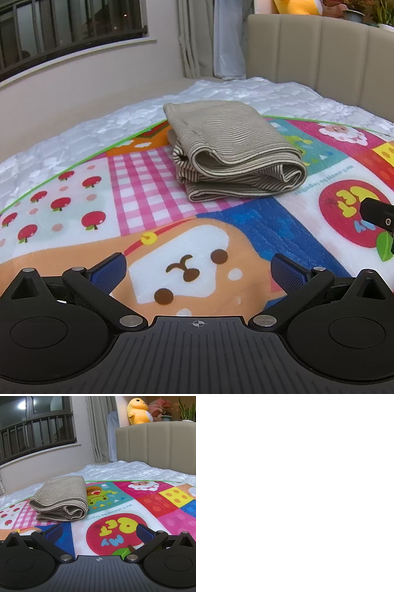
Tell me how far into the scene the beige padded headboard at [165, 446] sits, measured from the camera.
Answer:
Roughly 57.5 centimeters.
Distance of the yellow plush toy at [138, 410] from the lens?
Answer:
76.8 centimeters from the camera.
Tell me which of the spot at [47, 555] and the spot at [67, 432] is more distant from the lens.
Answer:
the spot at [67, 432]
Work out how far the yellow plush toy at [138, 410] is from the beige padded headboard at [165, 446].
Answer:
Looks like 49.9 centimeters.
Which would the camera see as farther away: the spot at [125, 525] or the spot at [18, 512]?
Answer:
The spot at [18, 512] lies farther out.
